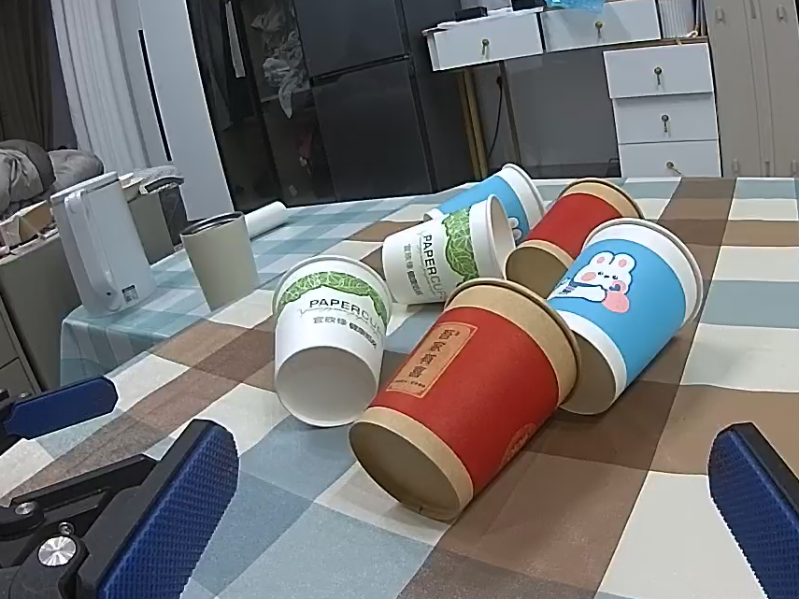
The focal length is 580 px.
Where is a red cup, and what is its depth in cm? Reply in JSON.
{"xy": [495, 364], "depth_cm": 22.4}
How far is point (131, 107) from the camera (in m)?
2.991
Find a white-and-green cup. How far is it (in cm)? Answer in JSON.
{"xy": [330, 305], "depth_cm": 30.3}
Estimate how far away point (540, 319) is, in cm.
24.1
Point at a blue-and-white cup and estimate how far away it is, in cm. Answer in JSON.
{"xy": [625, 296], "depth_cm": 26.1}
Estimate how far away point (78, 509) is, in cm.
10.6
